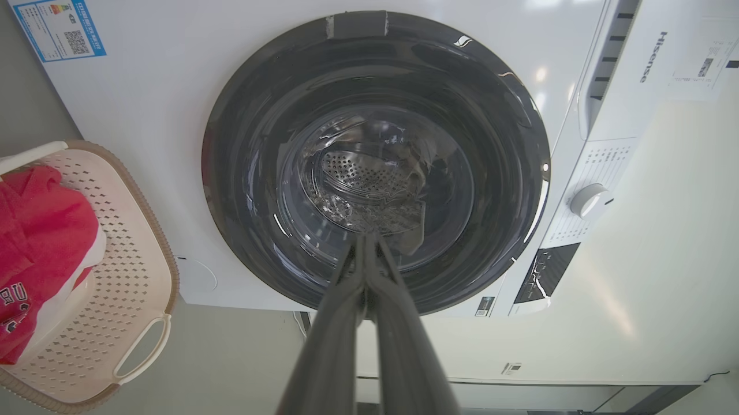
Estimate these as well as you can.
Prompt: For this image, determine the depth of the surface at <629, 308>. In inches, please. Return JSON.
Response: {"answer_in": 25.0}

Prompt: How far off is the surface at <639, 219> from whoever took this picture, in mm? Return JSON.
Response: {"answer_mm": 472}

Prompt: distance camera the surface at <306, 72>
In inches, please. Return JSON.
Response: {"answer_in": 12.6}

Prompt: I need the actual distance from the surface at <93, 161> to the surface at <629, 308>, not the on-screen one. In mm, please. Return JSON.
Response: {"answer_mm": 1058}

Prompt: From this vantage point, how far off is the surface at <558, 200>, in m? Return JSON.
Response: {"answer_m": 0.424}

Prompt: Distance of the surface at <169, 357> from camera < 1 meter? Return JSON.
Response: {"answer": true}

